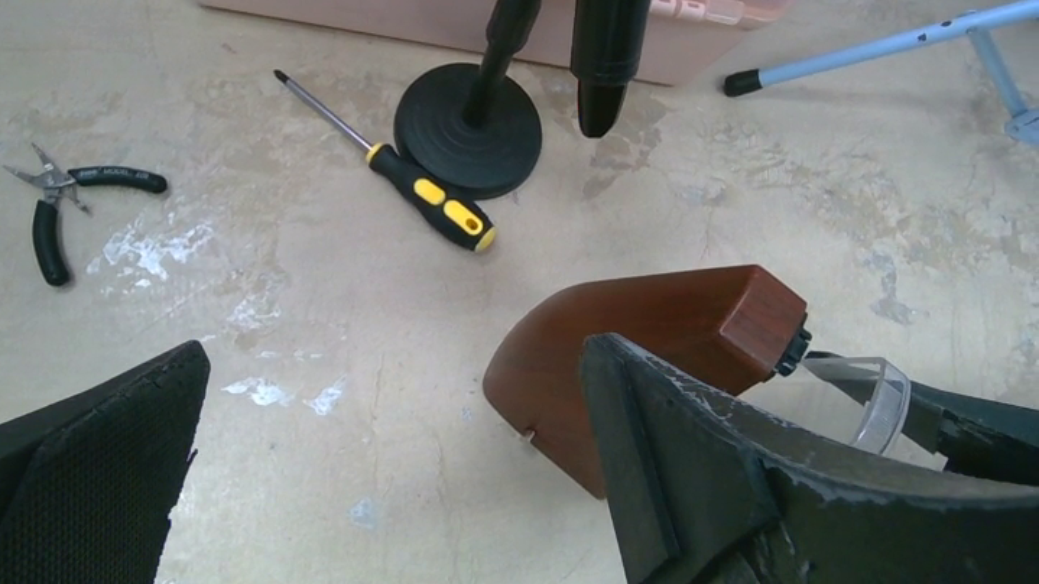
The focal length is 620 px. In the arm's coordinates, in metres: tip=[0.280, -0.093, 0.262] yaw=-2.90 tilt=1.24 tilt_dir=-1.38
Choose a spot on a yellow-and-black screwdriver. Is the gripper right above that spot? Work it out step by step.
Yellow-and-black screwdriver: at (454, 216)
Going straight down, the gripper lands at: (357, 445)
Offset right in the image ~ 0.053 m
Offset up in the image ~ 0.141 m
Image right, in the arm's axes = (cos(yaw), sin(yaw)) = (cos(-2.90), sin(-2.90)) = (-0.971, -0.239)
Image up, in the arm's axes = (-sin(yaw), cos(yaw)) = (0.239, -0.971)
Move = offset right * image right + offset up * image up = 0.053 * (-0.971, -0.239) + 0.141 * (0.239, -0.971) = (-0.018, -0.150) m
New position = tip + move = (0.280, -0.093) + (-0.018, -0.150) = (0.262, -0.243) m
Distance to move = sqrt((-0.018)**2 + (-0.150)**2) = 0.151 m
Lined up (within 0.02 m)? 0.151 >= 0.02, so no
